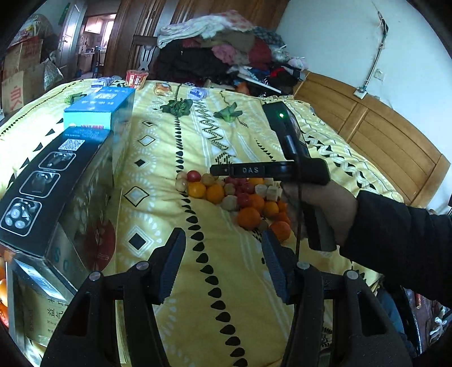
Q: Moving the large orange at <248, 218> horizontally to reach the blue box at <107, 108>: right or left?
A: Left
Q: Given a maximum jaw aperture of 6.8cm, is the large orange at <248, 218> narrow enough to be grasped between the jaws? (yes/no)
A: Yes
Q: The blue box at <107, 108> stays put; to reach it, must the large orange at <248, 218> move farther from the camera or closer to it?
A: Closer
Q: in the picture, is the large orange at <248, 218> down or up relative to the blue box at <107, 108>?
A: Down
